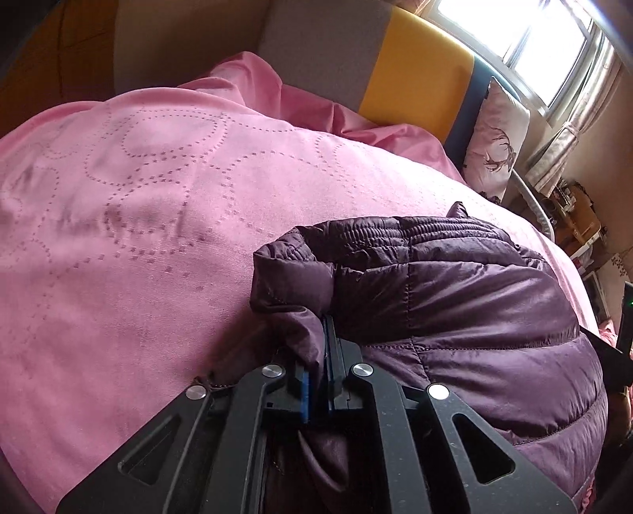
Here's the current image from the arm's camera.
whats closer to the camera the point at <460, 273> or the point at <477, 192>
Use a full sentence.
Comparing how far the point at <460, 273> and the point at <477, 192> are from the camera, the nearer is the point at <460, 273>.
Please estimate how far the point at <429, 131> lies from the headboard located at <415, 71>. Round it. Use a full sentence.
Measured point to point, the point at <429, 131> and the headboard located at <415, 71> are 25cm apart.
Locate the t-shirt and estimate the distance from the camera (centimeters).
I can't spot any t-shirt.
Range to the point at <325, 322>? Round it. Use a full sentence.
The point at <325, 322> has a depth from the camera of 11cm.
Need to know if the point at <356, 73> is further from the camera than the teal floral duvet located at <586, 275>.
No teal floral duvet in view, so I can't say.
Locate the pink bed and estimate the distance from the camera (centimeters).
<139, 206>, 13cm
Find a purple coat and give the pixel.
<455, 301>
